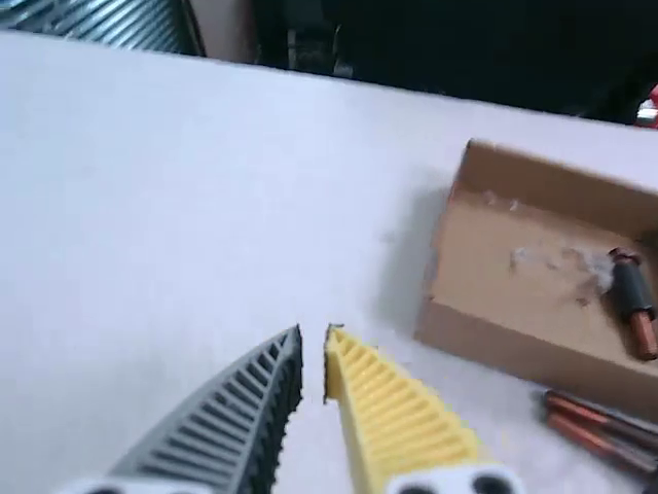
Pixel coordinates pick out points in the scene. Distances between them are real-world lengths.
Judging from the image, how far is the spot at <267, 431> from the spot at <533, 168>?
11.1 inches

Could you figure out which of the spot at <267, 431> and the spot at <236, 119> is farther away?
the spot at <236, 119>

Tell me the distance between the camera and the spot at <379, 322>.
10.5 inches

